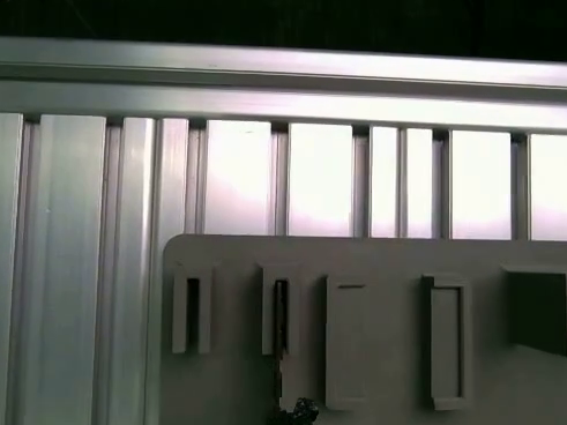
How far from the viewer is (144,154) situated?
8.45 inches

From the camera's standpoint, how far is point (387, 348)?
20.9 centimetres

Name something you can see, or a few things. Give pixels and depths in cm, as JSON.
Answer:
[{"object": "tray", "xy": [223, 415], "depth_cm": 19.9}]

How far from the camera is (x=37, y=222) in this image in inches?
8.11

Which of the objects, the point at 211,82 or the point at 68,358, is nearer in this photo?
the point at 68,358

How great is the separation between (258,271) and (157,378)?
0.07 m

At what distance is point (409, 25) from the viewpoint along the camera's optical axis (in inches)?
42.75

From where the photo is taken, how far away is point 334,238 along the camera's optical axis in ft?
0.70

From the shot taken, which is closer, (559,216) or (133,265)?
(133,265)

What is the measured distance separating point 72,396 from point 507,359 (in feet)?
0.66

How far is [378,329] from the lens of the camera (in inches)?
8.25

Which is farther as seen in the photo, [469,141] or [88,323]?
[469,141]

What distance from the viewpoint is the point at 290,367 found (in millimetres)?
204

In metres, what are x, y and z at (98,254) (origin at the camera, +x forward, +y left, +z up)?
(0.207, 0.086, -0.020)

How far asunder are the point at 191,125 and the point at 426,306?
0.14m

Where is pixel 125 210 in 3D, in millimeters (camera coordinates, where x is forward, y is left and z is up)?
(211, 74, 1)

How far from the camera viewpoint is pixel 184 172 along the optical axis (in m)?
0.21

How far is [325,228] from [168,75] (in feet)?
0.34
